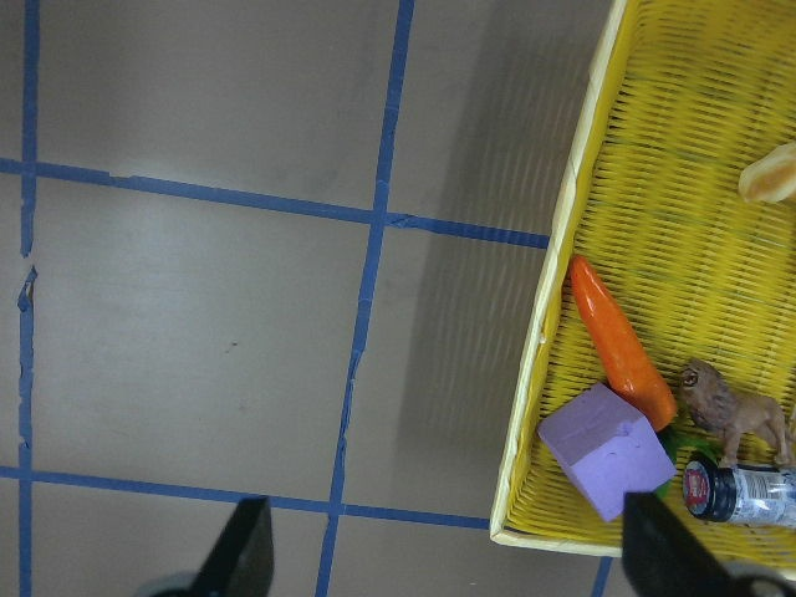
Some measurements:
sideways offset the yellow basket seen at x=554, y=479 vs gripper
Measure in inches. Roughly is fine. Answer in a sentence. The sideways correction needed to align the end effector with the yellow basket seen at x=554, y=479 is 4 inches to the right.
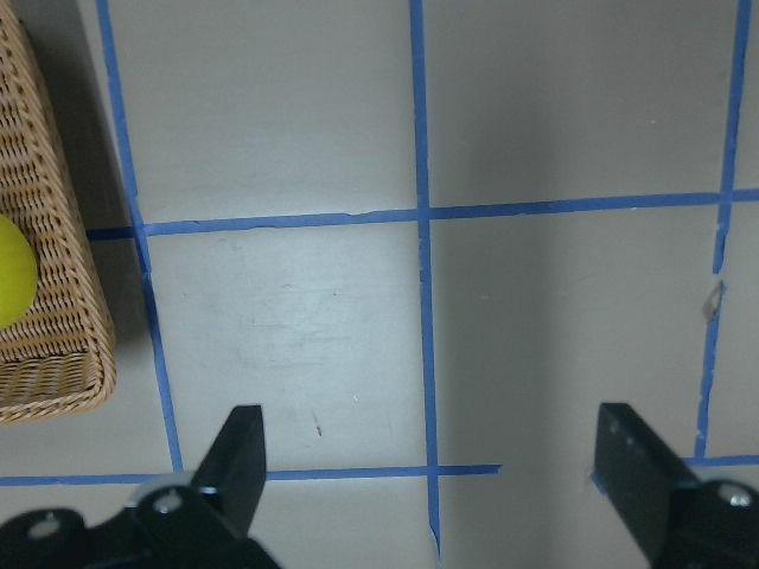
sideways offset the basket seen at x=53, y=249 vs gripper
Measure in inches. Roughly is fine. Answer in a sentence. The sideways correction needed to align the end effector with the basket seen at x=53, y=249 is 11 inches to the left.
